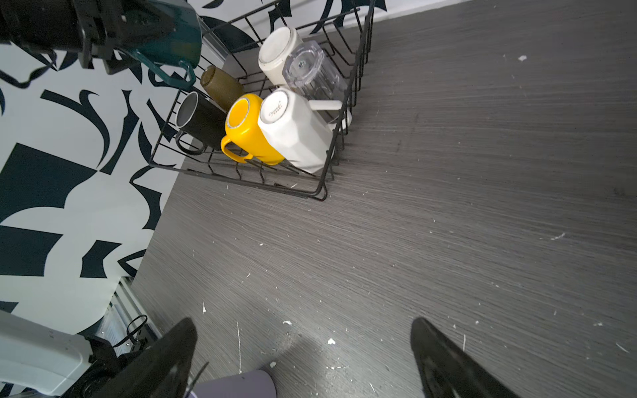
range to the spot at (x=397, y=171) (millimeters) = 324
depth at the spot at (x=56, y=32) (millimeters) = 249
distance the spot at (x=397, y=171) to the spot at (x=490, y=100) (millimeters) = 139
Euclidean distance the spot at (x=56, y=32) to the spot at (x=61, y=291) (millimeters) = 575
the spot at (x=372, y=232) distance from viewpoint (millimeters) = 318
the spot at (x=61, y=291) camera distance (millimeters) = 540
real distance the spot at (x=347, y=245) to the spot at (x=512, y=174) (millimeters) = 211
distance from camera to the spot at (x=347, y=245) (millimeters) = 331
